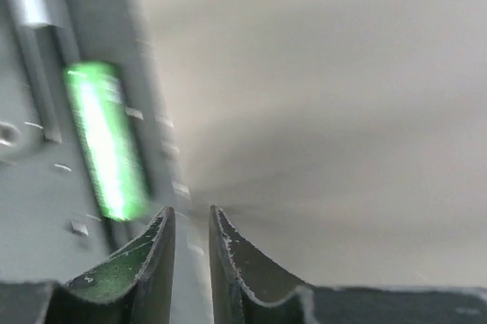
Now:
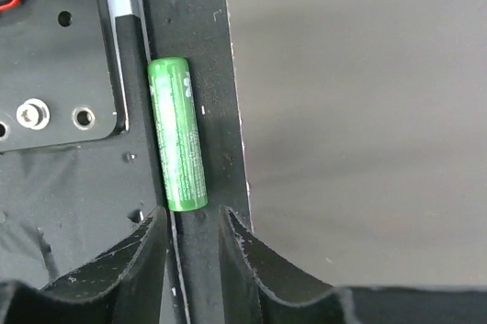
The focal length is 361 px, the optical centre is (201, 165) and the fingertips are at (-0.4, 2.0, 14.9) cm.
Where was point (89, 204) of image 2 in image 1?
[27, 219]
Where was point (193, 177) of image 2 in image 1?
[130, 183]
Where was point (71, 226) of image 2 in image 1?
[12, 243]
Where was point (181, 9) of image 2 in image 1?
[102, 13]
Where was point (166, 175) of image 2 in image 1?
[98, 183]
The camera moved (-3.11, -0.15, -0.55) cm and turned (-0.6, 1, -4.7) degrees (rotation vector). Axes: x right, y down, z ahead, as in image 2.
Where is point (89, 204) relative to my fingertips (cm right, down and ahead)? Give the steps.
In image 1: (27, 219)
Lens distortion: small
Without the rotation = (27, 219) rotated by (0.6, -1, 4.7) degrees = (16, 201)
Parallax in x = 16 - 89 = -73 px
Pixels from centre = 16 - 201 = -185 px
Depth = (focal length * move right - pixels from centre * move ahead) / parallax = (361 * (-3.11) - (-185) * (-0.55)) / (-73) = (-1122.71 - 101.75) / (-73) = -1224.46 / (-73) = 16.8 cm
Right of the camera = (x - centre x) * depth / focal length = (89 - 201) * 16.8 / 361 = -5.2 cm
Down from the camera = (y - centre y) * depth / focal length = (204 - 165) * 16.8 / 361 = 1.8 cm
Offset = (right, down, depth) - fingertips = (-5.2, 1.8, 16.8) - (-0.4, 2.0, 14.9) = (-4.8, -0.2, 1.9) cm
If I closed now, would that point be between the fingertips? maybe
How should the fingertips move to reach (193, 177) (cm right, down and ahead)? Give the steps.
In image 1: (130, 183)
Lens distortion: small
Without the rotation = (130, 183) rotated by (0.6, -1, 4.7) degrees = (122, 173)
Parallax in x = 122 - 193 = -71 px
Pixels from centre = 122 - 201 = -79 px
Depth = (focal length * move right - pixels from centre * move ahead) / parallax = (361 * (-3.11) - (-79) * (-0.55)) / (-71) = (-1122.71 - 43.45) / (-71) = -1166.16 / (-71) = 16.4 cm
Right of the camera = (x - centre x) * depth / focal length = (193 - 201) * 16.4 / 361 = -0.4 cm
Down from the camera = (y - centre y) * depth / focal length = (177 - 165) * 16.4 / 361 = 0.5 cm
Offset = (right, down, depth) - fingertips = (-0.4, 0.5, 16.4) - (-0.4, 2.0, 14.9) = (0.0, -1.5, 1.5) cm
If I closed now, would that point be between the fingertips? no
